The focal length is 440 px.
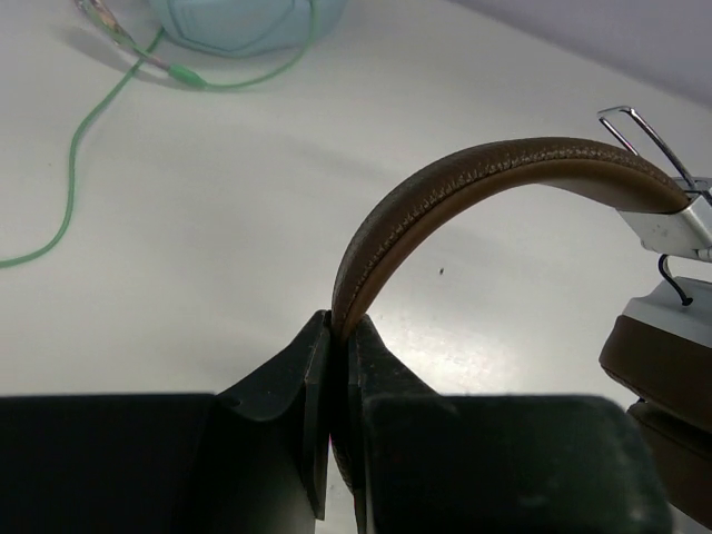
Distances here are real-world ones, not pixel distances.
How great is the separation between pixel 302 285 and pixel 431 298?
0.350 feet

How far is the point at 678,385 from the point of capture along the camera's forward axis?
0.152m

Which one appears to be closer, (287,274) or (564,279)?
(287,274)

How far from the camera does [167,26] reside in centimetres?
34.9

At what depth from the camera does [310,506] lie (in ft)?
0.264

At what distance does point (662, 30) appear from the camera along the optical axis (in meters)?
0.466

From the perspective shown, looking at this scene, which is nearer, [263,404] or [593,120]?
[263,404]

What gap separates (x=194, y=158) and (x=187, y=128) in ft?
0.096

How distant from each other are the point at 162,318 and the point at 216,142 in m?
0.152

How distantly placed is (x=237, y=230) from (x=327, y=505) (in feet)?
0.692

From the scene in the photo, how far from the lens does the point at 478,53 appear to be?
46.6 cm

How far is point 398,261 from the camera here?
0.393 feet

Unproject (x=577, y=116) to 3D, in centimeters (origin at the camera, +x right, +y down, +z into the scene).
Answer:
(23.8, -17.1, 47.0)

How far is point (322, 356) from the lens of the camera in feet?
0.336

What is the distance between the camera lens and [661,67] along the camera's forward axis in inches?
19.85

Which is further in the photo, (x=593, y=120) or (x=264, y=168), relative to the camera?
(x=593, y=120)

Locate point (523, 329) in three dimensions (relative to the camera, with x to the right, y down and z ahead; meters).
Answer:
(0.141, 0.048, 0.371)

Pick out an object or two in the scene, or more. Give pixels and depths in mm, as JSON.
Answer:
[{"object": "headband", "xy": [490, 176], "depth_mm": 114}]
